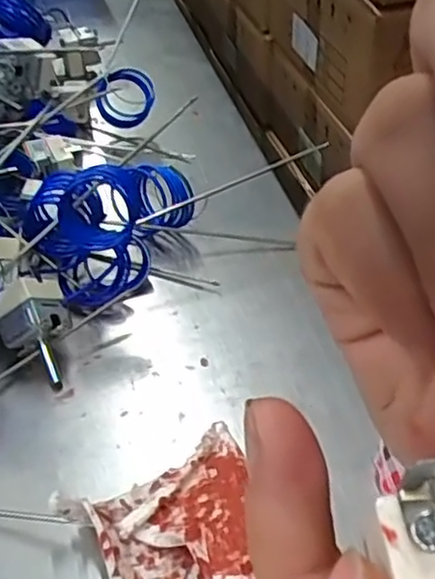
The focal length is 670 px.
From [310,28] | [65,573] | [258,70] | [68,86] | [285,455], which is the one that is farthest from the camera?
[258,70]

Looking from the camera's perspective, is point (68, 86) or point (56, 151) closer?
point (56, 151)

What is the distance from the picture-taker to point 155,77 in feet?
1.975

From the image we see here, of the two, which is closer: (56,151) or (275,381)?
(275,381)

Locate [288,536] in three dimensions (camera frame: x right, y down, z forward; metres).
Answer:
(0.011, 0.037, 0.101)

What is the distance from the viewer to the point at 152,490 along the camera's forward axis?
315mm

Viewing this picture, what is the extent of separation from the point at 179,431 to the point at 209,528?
6.6 cm

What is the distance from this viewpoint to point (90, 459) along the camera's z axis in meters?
0.333

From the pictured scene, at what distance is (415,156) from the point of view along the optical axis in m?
0.093

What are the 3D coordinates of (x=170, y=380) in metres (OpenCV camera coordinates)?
(-0.025, 0.050, 0.370)

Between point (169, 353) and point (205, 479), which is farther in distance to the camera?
point (169, 353)

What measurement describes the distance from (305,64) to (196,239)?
745 mm

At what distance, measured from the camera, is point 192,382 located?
1.209 feet

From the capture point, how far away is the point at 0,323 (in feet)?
1.209

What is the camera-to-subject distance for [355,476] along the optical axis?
1.095 ft

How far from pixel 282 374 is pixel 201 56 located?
39.2cm

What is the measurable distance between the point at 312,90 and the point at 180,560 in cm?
93.9

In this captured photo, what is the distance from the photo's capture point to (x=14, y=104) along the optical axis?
49.6cm

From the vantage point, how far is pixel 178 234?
17.59 inches

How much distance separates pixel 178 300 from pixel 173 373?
5.6 cm

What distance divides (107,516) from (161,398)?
0.072 metres

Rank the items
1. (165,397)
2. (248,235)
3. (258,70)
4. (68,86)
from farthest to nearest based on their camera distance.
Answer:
(258,70)
(68,86)
(248,235)
(165,397)

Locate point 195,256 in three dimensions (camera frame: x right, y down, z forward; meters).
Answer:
(-0.014, -0.022, 0.445)
